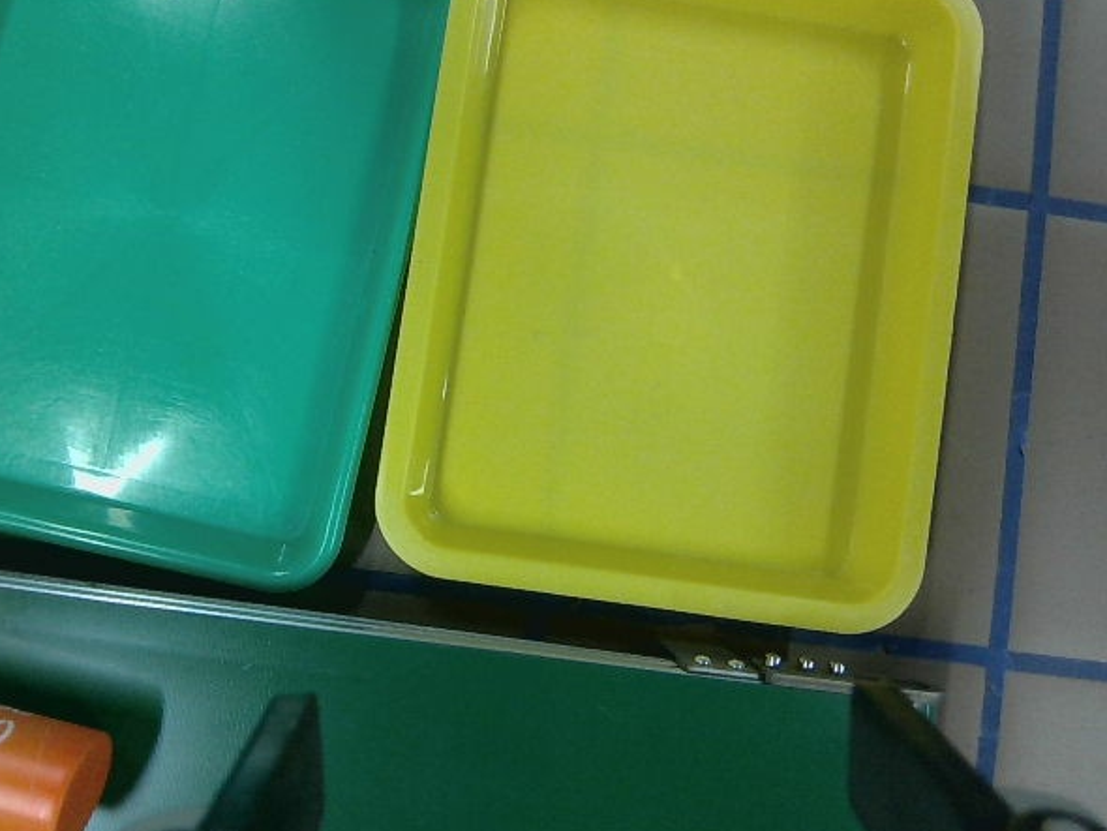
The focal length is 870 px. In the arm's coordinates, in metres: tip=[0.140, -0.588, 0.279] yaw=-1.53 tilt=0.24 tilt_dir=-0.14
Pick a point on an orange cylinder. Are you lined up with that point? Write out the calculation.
Orange cylinder: pixel (4, 773)
Going straight down, the gripper lands at: (521, 581)
Error right in the picture ≈ -0.207 m
Error up in the picture ≈ -0.063 m
Picture right, in the arm's axes = (cos(yaw), sin(yaw)) = (cos(-1.53), sin(-1.53)) = (0.041, -0.999)
Picture up, in the arm's axes = (-sin(yaw), cos(yaw)) = (0.999, 0.041)
Move = error right · picture right + error up · picture up = -0.207 · (0.041, -0.999) + (-0.063) · (0.999, 0.041) = (-0.071, 0.204) m
Target = tip + move = (0.140, -0.588) + (-0.071, 0.204) = (0.069, -0.384) m
Distance to move = √((-0.071)² + 0.204²) = 0.216 m
Lined up (within 0.02 m)? 0.216 ≥ 0.02, so no
